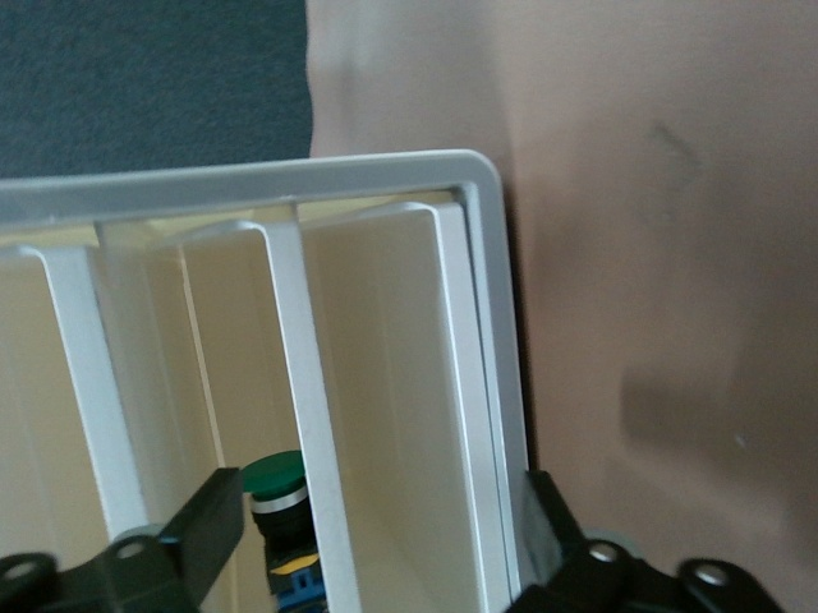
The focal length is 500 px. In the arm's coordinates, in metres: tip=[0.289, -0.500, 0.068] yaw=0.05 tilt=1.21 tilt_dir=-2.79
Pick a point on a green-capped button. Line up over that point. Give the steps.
Green-capped button: pixel (274, 475)
Where the gripper would land: (565, 445)
Error right in the image ≈ -0.052 m
Error up in the image ≈ -0.020 m
Image right, in the arm's axes = (cos(yaw), sin(yaw)) = (cos(0.05), sin(0.05)) = (0.999, 0.050)
Image up, in the arm's axes = (-sin(yaw), cos(yaw)) = (-0.050, 0.999)
Move = error right × image right + error up × image up = -0.052 × (0.999, 0.050) + (-0.020) × (-0.050, 0.999) = (-0.051, -0.023) m
Target = tip + move = (0.289, -0.500) + (-0.051, -0.023) = (0.238, -0.523) m
Distance to move = √((-0.051)² + (-0.023)²) = 0.056 m
Lined up already (within 0.02 m)? 0.056 ≥ 0.02, so no
